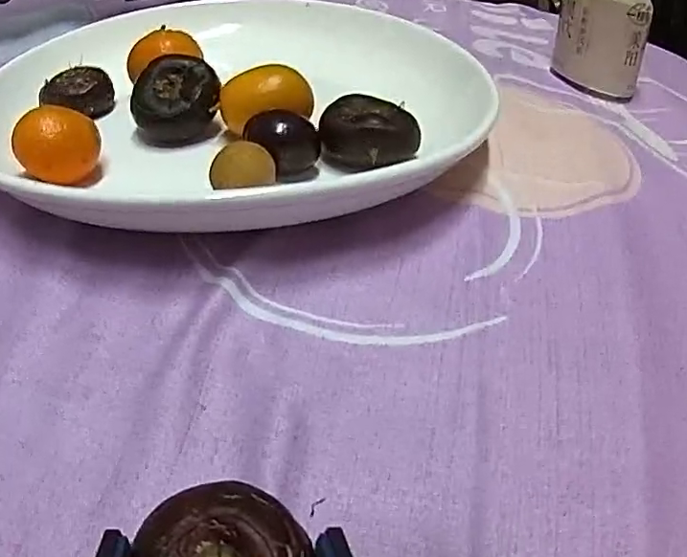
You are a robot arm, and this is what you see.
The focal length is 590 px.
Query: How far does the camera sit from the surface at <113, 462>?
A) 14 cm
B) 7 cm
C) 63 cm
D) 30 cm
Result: A
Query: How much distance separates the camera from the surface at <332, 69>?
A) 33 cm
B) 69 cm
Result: A
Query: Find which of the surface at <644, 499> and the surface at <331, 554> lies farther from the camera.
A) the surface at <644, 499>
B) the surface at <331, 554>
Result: A
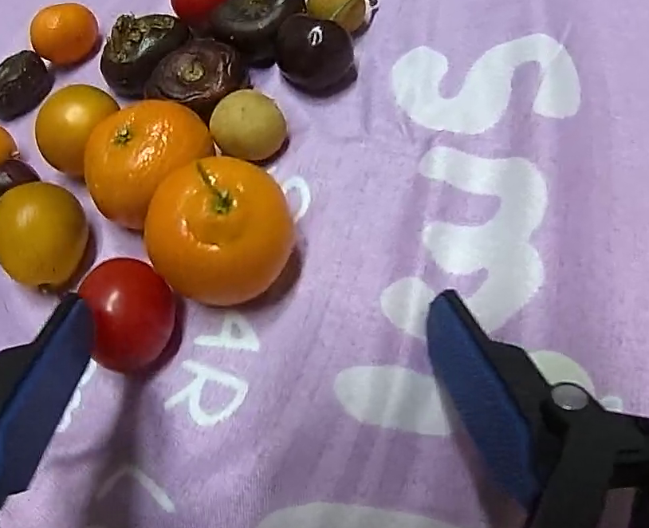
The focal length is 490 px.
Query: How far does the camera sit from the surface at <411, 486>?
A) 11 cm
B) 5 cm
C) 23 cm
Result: A
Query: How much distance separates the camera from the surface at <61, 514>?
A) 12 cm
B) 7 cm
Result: A
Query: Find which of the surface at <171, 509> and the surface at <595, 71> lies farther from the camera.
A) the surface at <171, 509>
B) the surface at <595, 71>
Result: B
